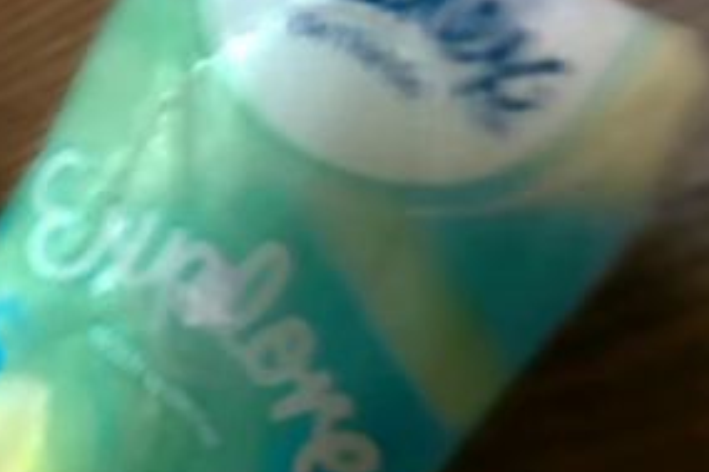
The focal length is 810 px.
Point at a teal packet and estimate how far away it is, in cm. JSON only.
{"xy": [342, 182], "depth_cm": 6.3}
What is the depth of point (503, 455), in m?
0.090
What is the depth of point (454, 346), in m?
0.066
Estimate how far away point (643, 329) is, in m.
0.085
